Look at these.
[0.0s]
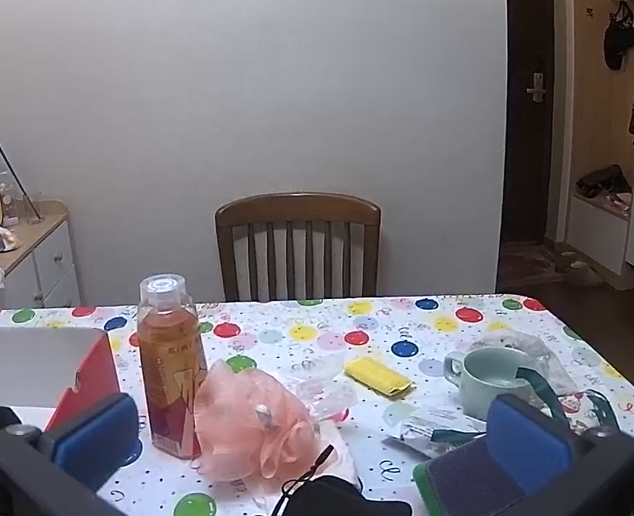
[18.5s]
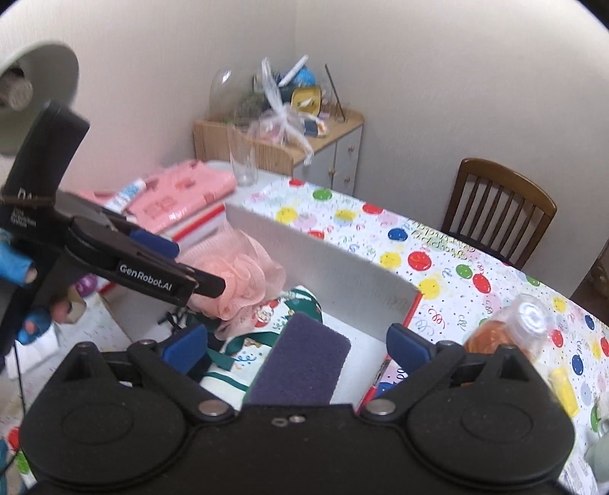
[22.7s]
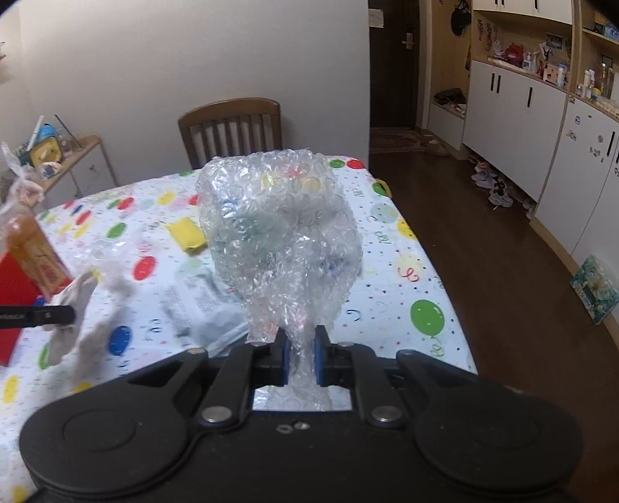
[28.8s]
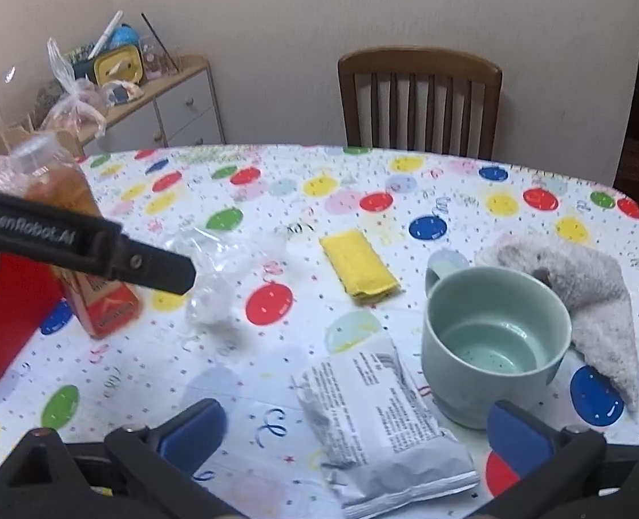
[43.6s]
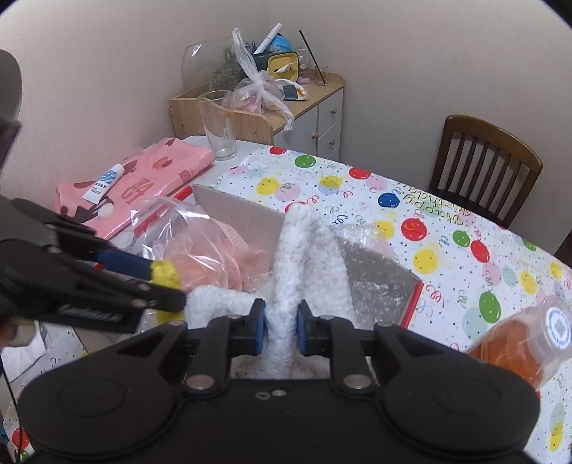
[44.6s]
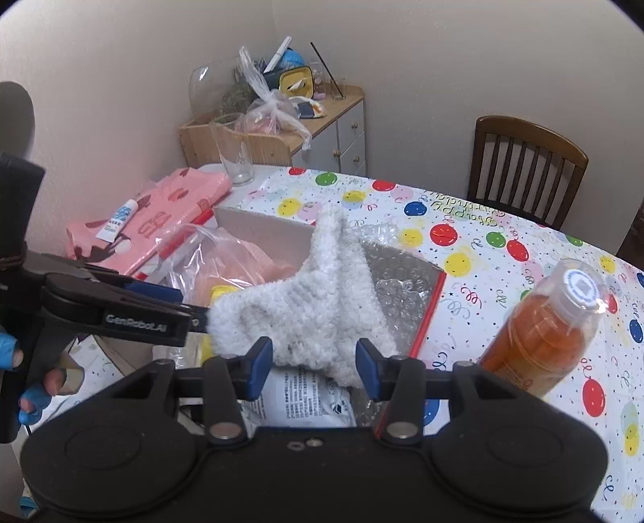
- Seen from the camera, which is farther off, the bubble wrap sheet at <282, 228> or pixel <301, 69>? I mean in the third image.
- pixel <301, 69>
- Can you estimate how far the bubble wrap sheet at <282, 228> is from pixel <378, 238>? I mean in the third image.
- 27.3 centimetres
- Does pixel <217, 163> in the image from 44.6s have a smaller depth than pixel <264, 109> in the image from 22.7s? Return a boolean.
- true
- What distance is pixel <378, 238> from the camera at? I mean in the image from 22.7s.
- 39.2 centimetres
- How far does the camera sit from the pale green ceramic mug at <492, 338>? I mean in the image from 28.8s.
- 27.4 centimetres
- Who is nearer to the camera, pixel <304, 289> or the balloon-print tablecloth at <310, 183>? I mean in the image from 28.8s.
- pixel <304, 289>
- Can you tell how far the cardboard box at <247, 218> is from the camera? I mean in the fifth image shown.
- 29.4 centimetres
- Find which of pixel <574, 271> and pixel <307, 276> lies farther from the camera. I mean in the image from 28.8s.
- pixel <307, 276>
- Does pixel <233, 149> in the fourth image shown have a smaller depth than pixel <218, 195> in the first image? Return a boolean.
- true
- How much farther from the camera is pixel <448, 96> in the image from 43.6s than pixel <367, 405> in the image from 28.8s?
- 52.4 centimetres
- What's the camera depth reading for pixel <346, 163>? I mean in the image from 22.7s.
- 56.6 centimetres
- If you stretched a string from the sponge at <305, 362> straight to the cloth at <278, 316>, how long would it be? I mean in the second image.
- 7.3 centimetres
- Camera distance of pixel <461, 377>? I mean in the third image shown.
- 7.0 centimetres
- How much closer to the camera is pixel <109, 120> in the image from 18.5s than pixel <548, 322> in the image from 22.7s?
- 52.1 centimetres
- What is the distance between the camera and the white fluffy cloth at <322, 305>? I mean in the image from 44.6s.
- 17.7 centimetres
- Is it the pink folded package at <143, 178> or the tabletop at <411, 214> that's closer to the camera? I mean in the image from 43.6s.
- the tabletop
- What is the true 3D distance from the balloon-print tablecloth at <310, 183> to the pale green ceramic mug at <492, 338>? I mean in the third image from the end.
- 31.8 centimetres
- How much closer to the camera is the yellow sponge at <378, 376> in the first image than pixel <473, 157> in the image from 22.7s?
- 146.5 centimetres
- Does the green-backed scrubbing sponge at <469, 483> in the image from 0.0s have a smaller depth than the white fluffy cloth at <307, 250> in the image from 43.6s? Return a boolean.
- false
